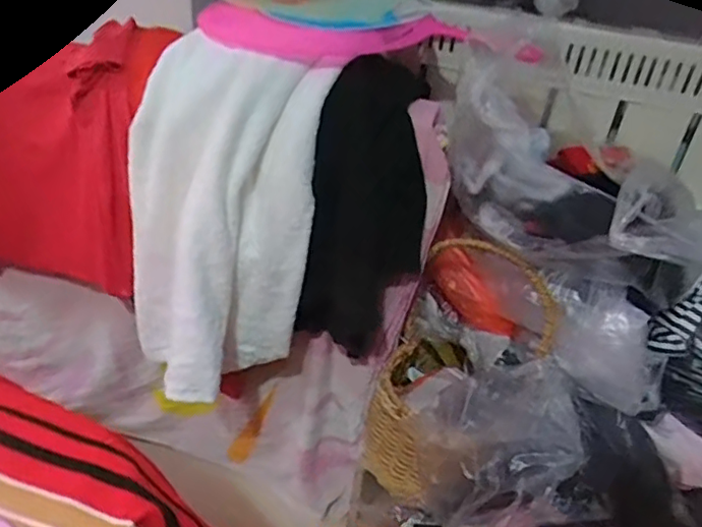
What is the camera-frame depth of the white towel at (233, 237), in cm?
67.1
